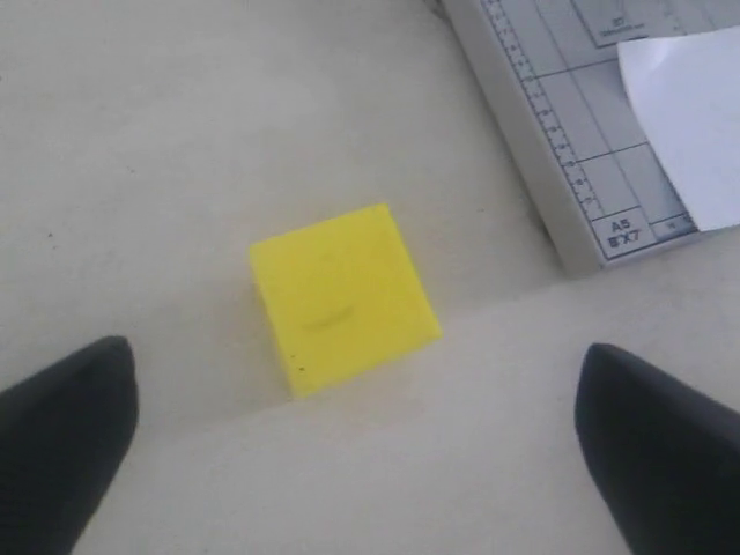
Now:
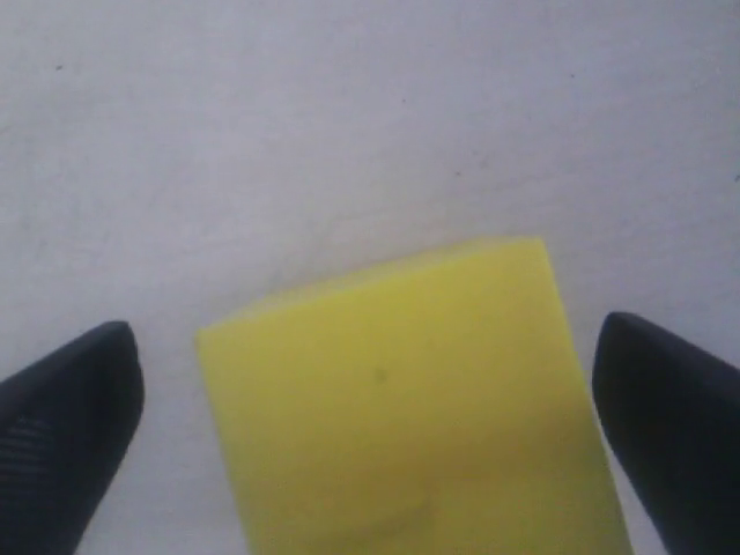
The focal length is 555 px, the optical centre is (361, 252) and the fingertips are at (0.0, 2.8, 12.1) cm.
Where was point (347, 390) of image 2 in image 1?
[312, 264]
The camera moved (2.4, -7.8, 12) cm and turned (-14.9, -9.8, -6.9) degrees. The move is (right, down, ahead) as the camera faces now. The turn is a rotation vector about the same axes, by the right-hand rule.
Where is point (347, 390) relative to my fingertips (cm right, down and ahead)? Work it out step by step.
Match in image 1: (312, 264)
Lens distortion: small
Corrected for the turn = (312, 264) rotated by (14.9, 9.8, 6.9) degrees = (415, 117)
Disparity in y = 117 - 390 = -273 px
Pixels from centre = 117 - 252 = -135 px
Depth = (focal length * move down - pixels from centre * move ahead) / disparity = (555 * (-7.8) - (-135) * 12) / (-273) = (-4329 - (-1620)) / (-273) = -2709 / (-273) = 9.9 cm
Right of the camera = (x - centre x) * depth / focal length = (347 - 361) * 9.9 / 555 = -0.2 cm
Down from the camera = (y - centre y) * depth / focal length = (390 - 252) * 9.9 / 555 = 2.5 cm
Offset = (right, down, depth) - fingertips = (-0.2, 2.5, 9.9) - (0.0, 2.8, 12.1) = (-0.2, -0.3, -2.2) cm
Between the fingers? maybe
